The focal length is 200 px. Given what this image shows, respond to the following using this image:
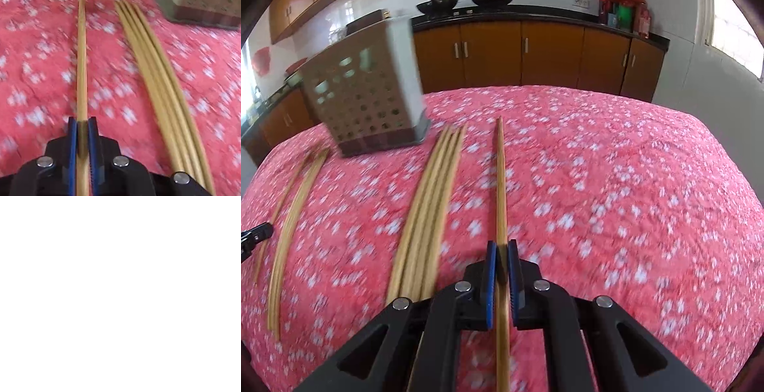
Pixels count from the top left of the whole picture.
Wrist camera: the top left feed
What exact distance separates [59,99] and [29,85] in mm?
25

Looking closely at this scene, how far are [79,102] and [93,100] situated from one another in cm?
1.2

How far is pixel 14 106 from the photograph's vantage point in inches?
4.89

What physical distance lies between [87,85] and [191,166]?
3.82 inches

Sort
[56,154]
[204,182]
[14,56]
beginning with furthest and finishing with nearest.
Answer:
1. [14,56]
2. [204,182]
3. [56,154]

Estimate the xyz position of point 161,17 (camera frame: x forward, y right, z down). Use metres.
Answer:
(0.209, 0.050, -0.090)

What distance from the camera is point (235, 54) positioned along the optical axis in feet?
0.668

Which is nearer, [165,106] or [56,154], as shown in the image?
[56,154]

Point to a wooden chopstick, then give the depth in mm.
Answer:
(82, 58), 150 mm

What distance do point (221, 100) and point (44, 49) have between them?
16.4 centimetres

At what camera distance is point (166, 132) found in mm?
137

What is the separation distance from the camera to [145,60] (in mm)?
168

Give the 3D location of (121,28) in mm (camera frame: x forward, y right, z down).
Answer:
(185, 2, -68)

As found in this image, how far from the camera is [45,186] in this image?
0.218ft

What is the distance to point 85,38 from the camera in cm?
16.6

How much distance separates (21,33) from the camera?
0.520 ft

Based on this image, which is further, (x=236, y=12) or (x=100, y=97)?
(x=236, y=12)

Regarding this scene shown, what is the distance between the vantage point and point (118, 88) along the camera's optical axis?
0.150m
